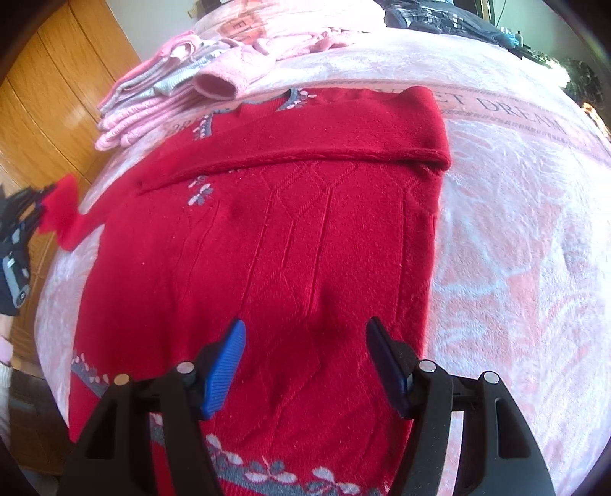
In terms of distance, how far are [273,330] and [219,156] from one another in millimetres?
209

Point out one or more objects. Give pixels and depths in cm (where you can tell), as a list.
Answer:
- pink blanket (515, 228)
- small red knit sweater (290, 237): 17.4 cm

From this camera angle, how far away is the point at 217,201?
0.216 m

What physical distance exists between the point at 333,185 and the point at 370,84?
9.87 inches

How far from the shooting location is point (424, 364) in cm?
7.4

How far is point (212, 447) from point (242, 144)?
295 mm

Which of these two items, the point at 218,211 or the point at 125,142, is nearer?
the point at 218,211

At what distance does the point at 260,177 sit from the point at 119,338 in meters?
0.223

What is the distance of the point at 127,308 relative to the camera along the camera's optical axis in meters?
0.189

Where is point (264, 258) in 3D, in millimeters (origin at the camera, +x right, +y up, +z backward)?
(-30, 1, -170)

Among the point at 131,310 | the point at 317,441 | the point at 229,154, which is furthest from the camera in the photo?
the point at 229,154

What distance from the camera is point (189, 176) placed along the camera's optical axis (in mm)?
248

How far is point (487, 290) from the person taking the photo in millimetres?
121

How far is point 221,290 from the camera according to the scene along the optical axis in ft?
0.550

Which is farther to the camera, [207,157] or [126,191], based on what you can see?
[126,191]

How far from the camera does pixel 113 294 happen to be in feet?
0.672

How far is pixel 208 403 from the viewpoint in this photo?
2.50 inches

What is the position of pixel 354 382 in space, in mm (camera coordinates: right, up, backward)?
(28, -70, -119)
